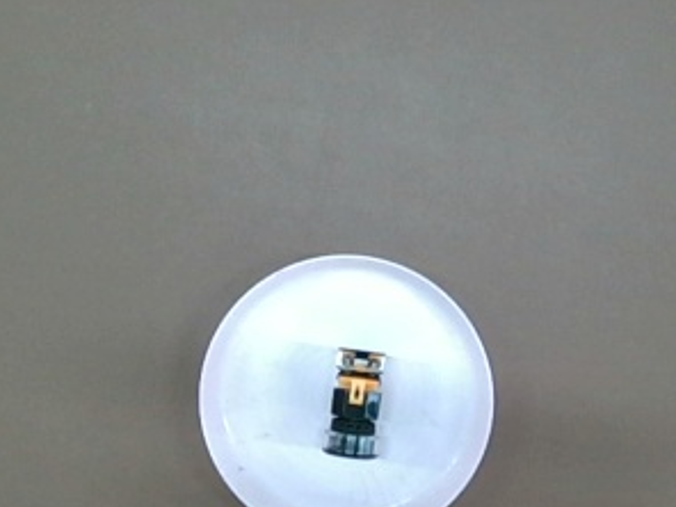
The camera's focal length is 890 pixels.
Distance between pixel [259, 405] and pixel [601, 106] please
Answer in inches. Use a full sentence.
A string stretched from pixel [259, 405] to pixel [601, 106] would measure 11.3 inches.
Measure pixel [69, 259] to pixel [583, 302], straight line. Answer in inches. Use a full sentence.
The segment joining pixel [69, 259] and pixel [583, 302] has a length of 13.0 inches.
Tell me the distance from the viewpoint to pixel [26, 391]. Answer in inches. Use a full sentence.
Measured from the camera, pixel [26, 391] is 22.9 inches away.
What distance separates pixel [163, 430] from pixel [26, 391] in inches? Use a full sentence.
distance from pixel [163, 430] to pixel [26, 391] is roughly 3.7 inches
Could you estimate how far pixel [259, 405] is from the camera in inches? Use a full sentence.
From where the picture was taken, pixel [259, 405] is about 22.3 inches away.
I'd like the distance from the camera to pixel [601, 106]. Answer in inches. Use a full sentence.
Pixel [601, 106] sits 21.9 inches from the camera.
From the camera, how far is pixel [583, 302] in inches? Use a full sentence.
The distance between the camera and pixel [583, 302] comes out to 22.0 inches.
